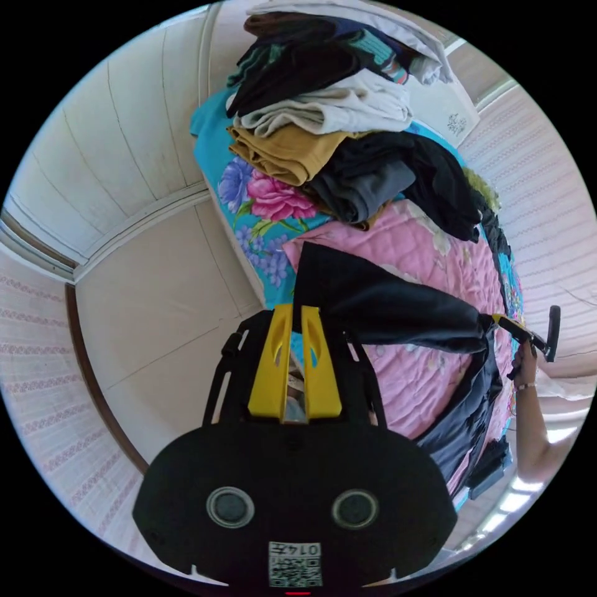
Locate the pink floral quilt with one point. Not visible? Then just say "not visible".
[428, 373]
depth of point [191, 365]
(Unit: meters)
That's 0.934 meters.
